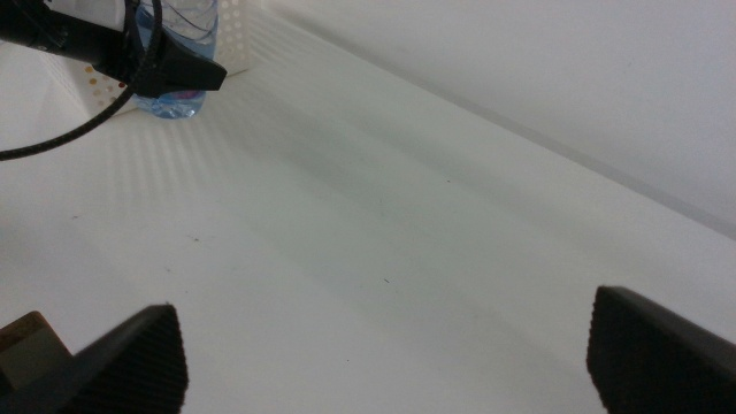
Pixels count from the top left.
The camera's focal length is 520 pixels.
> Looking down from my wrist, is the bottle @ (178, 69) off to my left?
Yes.
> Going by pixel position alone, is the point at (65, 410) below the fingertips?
Yes.
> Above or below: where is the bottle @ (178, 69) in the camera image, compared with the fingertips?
Above.
